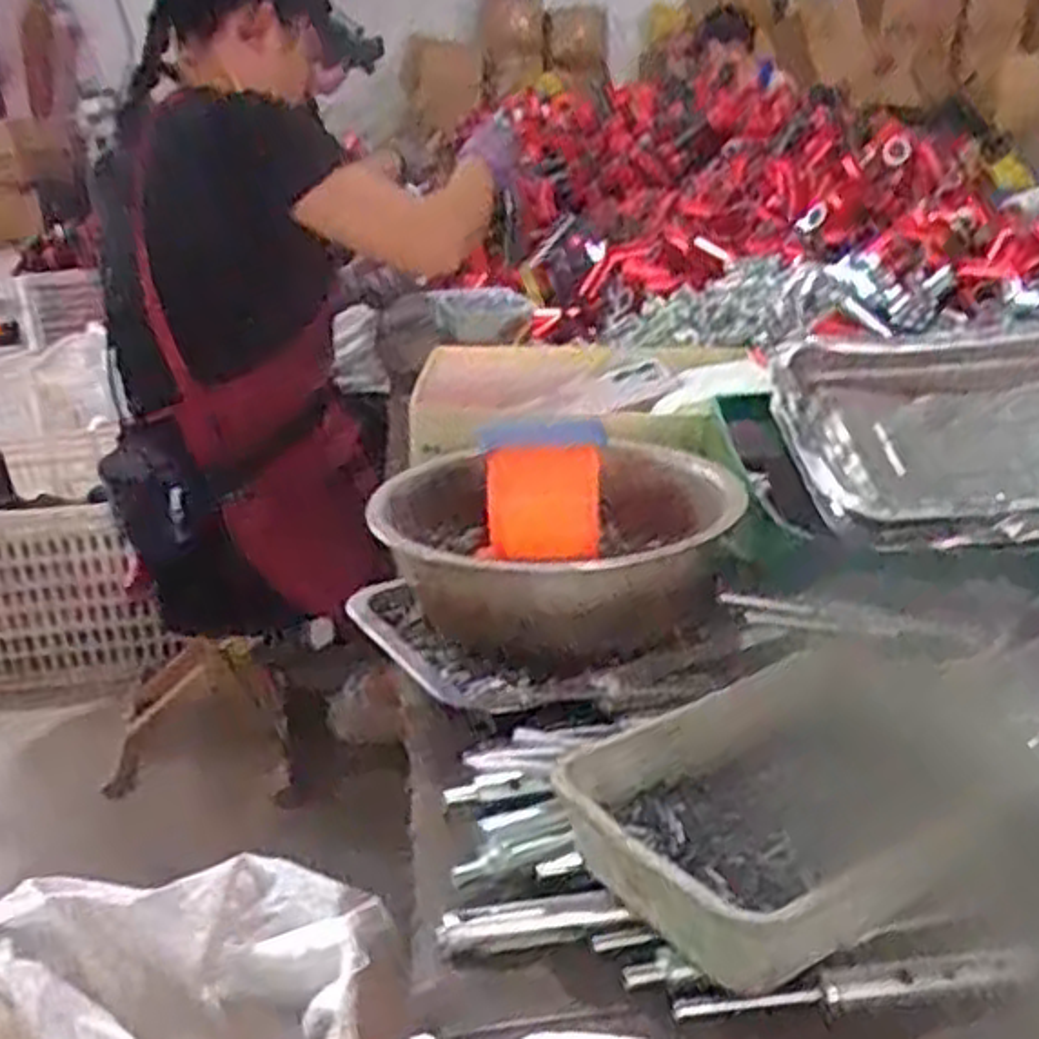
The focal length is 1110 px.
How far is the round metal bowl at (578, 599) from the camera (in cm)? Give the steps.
Endpoints: (368, 528), (750, 504)
Actual size ≈ 23.6 cm
Size in pixels = √((750 − 368)² + (528 − 504)²) = 383 px
Distance = focal length × actual size / size in pixels = 1110 × 23.6 / 383 = 68.4 cm
